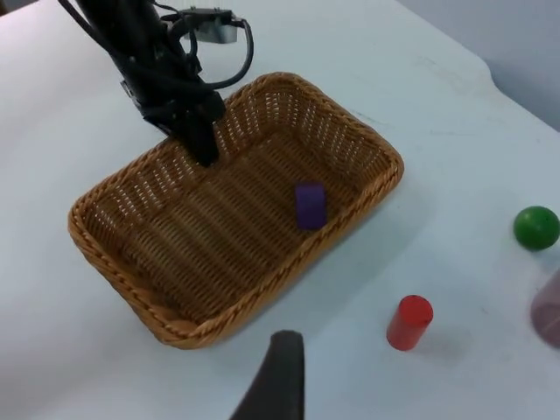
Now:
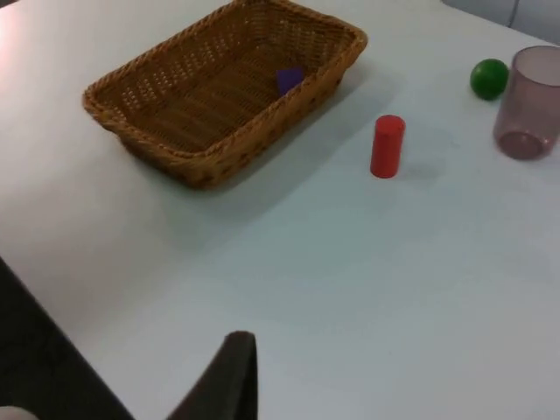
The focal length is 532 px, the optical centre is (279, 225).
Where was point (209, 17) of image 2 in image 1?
[225, 102]
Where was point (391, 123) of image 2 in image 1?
[416, 313]
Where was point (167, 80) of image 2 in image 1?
[170, 179]
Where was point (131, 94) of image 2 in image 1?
[127, 199]
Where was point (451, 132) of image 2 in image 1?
[483, 290]
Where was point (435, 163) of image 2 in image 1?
[460, 334]
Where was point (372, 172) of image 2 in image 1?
[388, 340]
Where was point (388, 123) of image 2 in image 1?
[412, 311]
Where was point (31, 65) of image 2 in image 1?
[19, 115]
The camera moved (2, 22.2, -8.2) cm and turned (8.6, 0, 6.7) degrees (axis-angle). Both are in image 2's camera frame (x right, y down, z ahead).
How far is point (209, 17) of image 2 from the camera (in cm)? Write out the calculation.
In image 1: (225, 102)
Lens distortion: small
Corrected for the turn = (225, 102) rotated by (-8.6, 0, -6.7) degrees = (217, 191)
Parallax in y = 191 - 17 = 174 px
Pixels from centre = 191 - 225 = -34 px
Depth = (focal length · move down - pixels from centre · move ahead) / parallax = (532 · 22.2 - (-34) · (-8.2)) / 174 = (11810.4 - 278.8) / 174 = 11531.6 / 174 = 66.3 cm
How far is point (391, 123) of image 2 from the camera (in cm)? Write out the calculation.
In image 1: (416, 313)
Lens distortion: small
Corrected for the turn = (416, 313) rotated by (-8.6, 0, -6.7) degrees = (435, 380)
Parallax in y = 380 - 123 = 257 px
Pixels from centre = 380 - 225 = 155 px
Depth = (focal length · move down - pixels from centre · move ahead) / parallax = (532 · 22.2 - 155 · (-8.2)) / 257 = (11810.4 - (-1271)) / 257 = 13081.4 / 257 = 50.9 cm
